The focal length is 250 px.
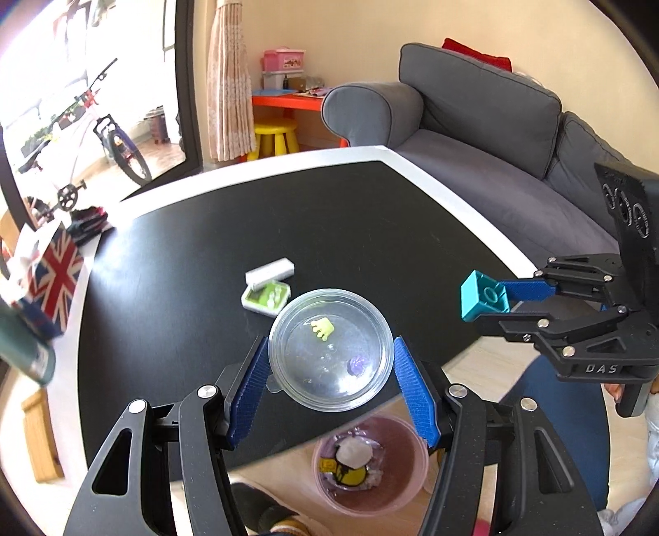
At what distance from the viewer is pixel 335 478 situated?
18.20 inches

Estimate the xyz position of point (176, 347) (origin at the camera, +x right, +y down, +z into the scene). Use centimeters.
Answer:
(-16.4, 7.1, 22.3)

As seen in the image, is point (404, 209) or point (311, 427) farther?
point (404, 209)

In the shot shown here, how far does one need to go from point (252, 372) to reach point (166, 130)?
259.1cm

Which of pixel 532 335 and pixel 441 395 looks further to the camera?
pixel 532 335

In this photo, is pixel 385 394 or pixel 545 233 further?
pixel 545 233

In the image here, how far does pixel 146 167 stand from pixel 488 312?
1944mm

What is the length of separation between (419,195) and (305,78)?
130.6 cm

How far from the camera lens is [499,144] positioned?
2.665 feet

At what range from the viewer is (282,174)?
1.545 ft

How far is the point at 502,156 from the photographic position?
84.5 centimetres

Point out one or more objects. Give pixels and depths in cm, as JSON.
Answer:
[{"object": "plastic tub", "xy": [329, 354], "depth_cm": 12.1}]

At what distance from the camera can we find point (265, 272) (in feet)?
0.916

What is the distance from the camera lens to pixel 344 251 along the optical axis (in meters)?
0.334

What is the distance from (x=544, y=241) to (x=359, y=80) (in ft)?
4.402

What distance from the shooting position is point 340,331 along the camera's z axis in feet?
0.414

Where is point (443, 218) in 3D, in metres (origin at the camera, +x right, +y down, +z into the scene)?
(0.199, -0.111, 0.415)

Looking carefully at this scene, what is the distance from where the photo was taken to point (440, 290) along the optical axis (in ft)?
0.995
